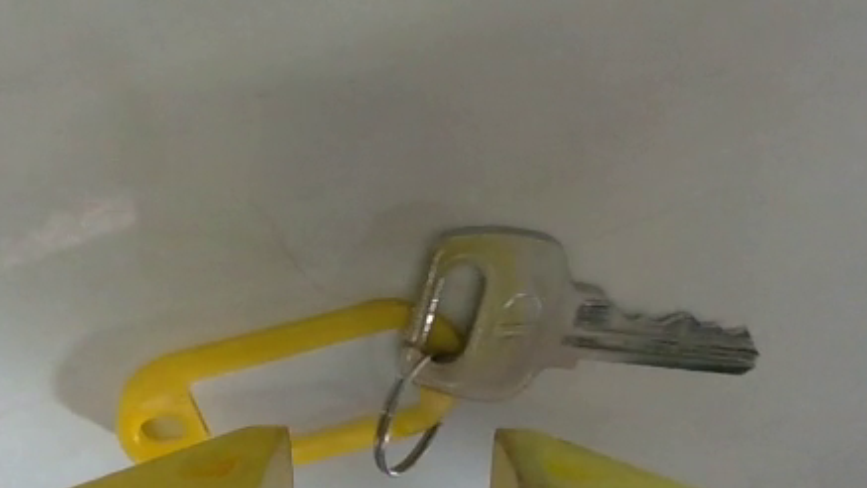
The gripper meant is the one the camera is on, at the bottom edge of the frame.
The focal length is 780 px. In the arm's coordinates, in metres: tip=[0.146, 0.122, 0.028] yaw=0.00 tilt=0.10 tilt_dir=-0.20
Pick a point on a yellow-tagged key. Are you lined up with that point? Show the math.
Yellow-tagged key: pixel (518, 312)
Where the gripper would land: (384, 369)
Error right in the image ≈ 0.018 m
Error up in the image ≈ 0.010 m
Image right, in the arm's axes = (cos(yaw), sin(yaw)) = (cos(0.00), sin(0.00)) = (1.000, 0.000)
Image up, in the arm's axes = (-sin(yaw), cos(yaw)) = (0.000, 1.000)
Move = error right * image right + error up * image up = 0.018 * (1.000, 0.000) + 0.010 * (0.000, 1.000) = (0.018, 0.010) m
New position = tip + move = (0.146, 0.122) + (0.018, 0.010) = (0.164, 0.132) m
Length of the move = sqrt(0.018^2 + 0.010^2) = 0.021 m
Lined up (within 0.02 m)? 0.021 >= 0.02, so no
